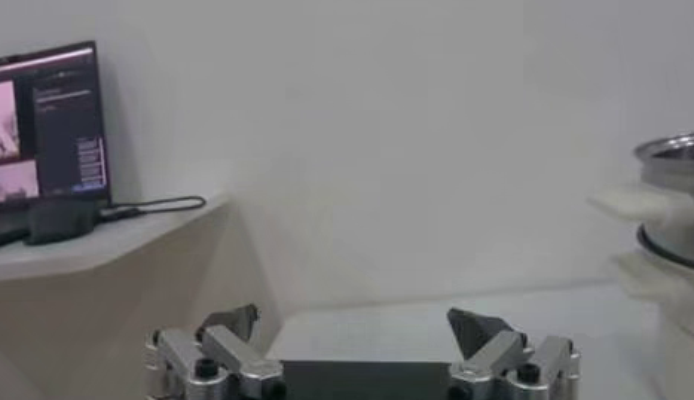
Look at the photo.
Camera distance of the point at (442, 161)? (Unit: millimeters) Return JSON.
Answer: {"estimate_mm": 706}
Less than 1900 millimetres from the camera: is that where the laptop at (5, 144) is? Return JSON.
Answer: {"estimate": true}
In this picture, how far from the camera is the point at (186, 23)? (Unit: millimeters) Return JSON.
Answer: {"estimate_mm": 730}
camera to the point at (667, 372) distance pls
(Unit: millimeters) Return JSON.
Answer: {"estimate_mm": 406}
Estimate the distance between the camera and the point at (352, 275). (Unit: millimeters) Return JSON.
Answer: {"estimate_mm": 750}
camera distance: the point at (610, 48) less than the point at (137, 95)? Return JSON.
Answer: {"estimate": true}
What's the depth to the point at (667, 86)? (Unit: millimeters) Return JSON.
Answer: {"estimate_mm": 650}
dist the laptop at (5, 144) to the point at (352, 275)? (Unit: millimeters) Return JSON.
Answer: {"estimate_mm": 595}
